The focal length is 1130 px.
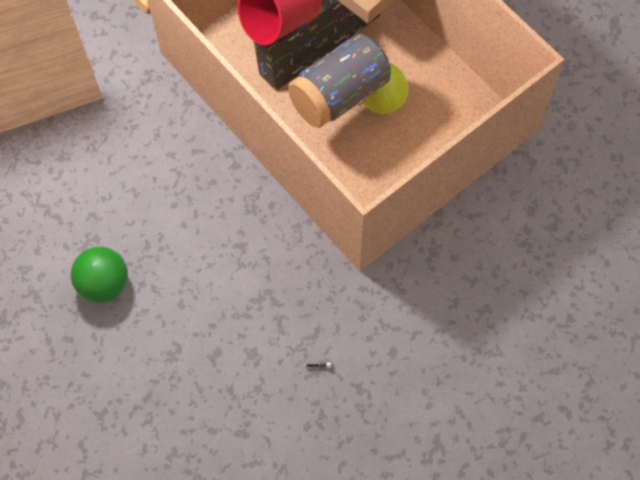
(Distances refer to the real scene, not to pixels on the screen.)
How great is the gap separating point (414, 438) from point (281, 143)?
36.9cm

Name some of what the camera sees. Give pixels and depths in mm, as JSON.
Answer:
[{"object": "ball", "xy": [99, 274], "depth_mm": 1297}]

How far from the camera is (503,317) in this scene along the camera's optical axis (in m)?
1.34

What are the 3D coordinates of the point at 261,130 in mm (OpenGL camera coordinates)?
(-69, 128, -1323)

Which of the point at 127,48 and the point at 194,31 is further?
the point at 127,48

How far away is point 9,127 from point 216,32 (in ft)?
0.97

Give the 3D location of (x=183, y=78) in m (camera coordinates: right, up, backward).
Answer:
(-0.178, 0.210, -1.469)

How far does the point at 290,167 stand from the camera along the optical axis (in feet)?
4.34

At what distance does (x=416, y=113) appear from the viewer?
1.44 metres

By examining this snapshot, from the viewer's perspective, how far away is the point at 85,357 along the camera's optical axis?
1.33 meters

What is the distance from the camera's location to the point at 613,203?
1397 mm

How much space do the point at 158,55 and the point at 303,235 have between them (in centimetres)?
32.0

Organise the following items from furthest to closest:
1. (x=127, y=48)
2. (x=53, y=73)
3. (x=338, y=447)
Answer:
(x=127, y=48) > (x=53, y=73) > (x=338, y=447)

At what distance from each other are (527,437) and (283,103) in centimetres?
51.7

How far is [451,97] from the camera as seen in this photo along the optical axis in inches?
57.16

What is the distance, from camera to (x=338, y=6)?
1406 mm

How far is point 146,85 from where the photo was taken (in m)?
1.47

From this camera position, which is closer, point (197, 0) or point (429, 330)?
point (429, 330)
